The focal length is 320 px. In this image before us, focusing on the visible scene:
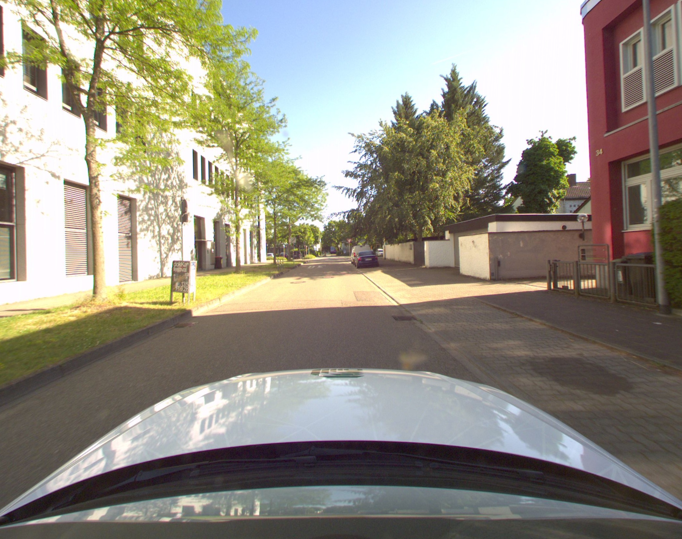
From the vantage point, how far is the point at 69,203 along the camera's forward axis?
1231 centimetres

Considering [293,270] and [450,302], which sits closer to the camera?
[450,302]

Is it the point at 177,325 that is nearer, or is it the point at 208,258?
the point at 177,325

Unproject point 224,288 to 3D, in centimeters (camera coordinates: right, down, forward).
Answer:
(-460, 71, 1237)

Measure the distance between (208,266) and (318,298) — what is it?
1878 cm

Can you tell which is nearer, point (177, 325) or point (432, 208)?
point (177, 325)

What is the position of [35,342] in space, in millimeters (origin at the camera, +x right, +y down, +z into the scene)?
(-5030, 1175, 5131)

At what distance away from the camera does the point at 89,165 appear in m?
7.53

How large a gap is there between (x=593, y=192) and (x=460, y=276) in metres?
6.33

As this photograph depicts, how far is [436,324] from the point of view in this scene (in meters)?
6.51

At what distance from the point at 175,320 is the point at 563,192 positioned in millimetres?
29271

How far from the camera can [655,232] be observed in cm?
609

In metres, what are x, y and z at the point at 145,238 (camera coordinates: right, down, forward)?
(-10.78, -1.70, 17.01)

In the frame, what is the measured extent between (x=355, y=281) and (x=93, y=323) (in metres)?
10.8

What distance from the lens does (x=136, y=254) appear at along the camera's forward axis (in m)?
16.4

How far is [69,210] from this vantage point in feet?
40.4

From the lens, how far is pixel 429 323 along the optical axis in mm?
6590

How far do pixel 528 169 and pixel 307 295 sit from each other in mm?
23731

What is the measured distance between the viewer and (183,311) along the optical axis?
7.85 metres

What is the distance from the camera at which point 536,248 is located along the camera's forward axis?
1298 cm

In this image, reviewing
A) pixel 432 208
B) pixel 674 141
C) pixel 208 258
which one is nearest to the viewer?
pixel 674 141

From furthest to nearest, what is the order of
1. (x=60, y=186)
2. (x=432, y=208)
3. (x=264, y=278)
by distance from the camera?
(x=432, y=208) → (x=264, y=278) → (x=60, y=186)

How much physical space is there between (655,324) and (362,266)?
22.9 metres
